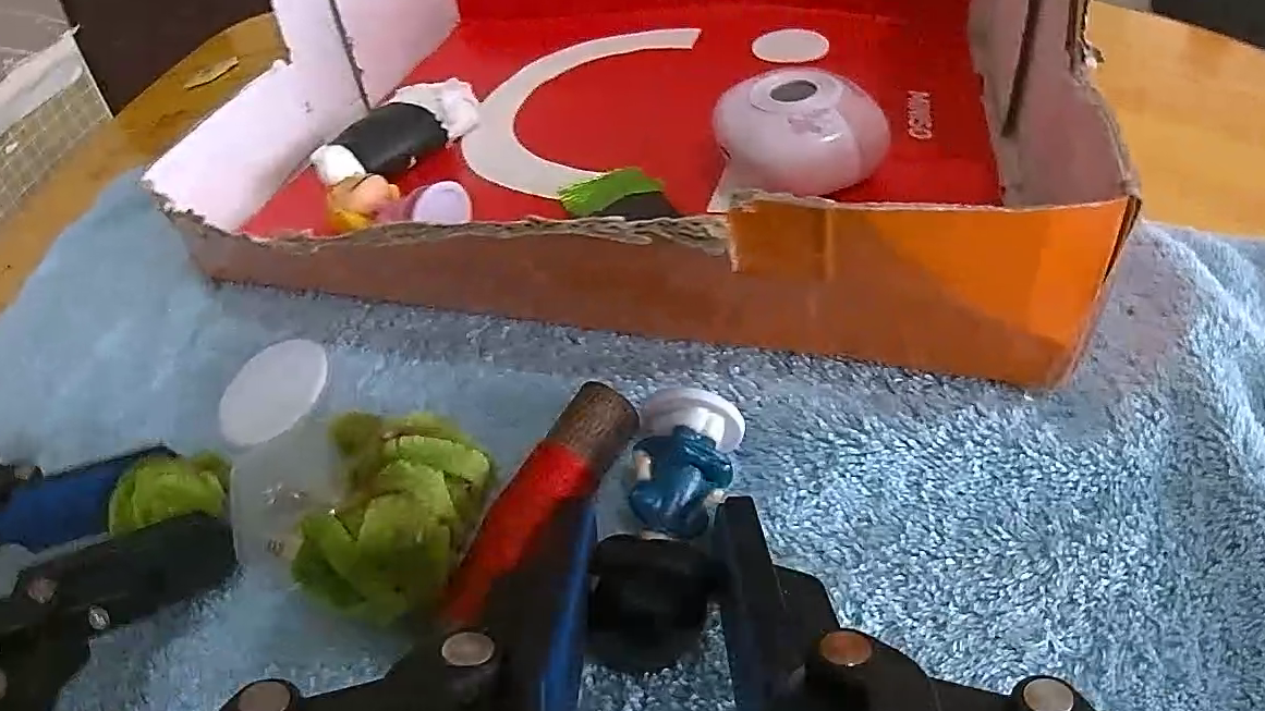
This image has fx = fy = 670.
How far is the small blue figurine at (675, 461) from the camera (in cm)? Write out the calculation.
Real size: about 1.9 cm
Edges: (632, 451), (732, 476)
Size in the image = sqrt((732 - 632)^2 + (476 - 451)^2) = 103 px
Depth = focal length * real size / size in the image = 670 * 1.9 / 103 = 12.4 cm
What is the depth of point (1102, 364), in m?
0.131
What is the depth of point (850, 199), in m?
0.175
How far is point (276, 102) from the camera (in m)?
0.225
